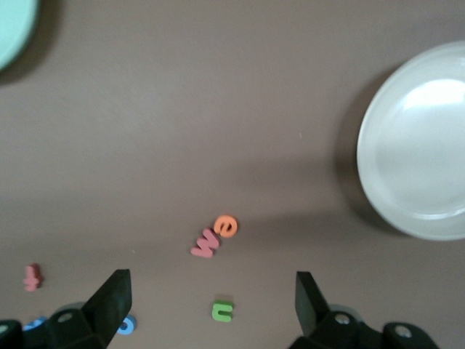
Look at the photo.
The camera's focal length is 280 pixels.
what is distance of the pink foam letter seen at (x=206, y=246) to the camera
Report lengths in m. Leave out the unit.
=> 0.329
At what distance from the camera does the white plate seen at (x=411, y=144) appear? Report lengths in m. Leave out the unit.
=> 0.305
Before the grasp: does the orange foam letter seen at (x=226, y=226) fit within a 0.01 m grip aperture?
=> No
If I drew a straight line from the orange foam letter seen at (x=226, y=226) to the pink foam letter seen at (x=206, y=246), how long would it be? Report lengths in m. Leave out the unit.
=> 0.033
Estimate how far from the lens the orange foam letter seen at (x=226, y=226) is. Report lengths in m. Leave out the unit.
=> 0.325
